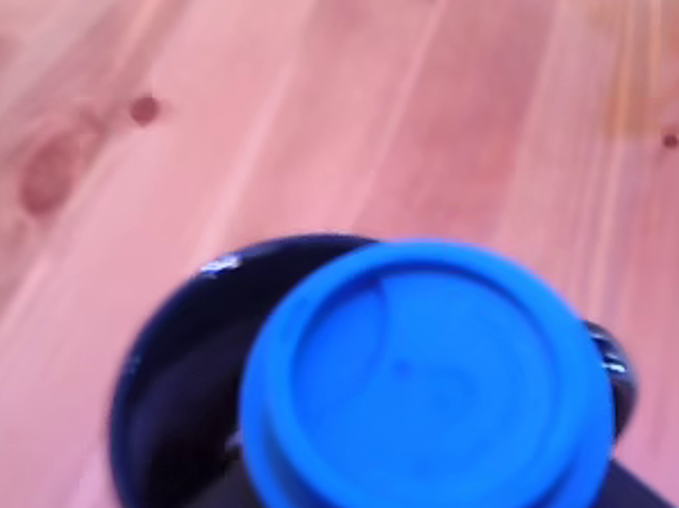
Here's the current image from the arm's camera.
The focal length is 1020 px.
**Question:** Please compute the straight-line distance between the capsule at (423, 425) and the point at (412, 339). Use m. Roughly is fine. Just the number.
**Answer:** 0.01

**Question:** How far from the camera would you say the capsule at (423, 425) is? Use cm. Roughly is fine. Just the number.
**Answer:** 10

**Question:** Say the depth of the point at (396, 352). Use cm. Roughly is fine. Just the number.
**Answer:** 10

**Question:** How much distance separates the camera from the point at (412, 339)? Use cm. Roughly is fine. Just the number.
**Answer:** 10

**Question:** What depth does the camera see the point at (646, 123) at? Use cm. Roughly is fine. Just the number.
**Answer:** 37

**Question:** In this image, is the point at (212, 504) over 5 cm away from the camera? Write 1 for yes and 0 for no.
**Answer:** 1

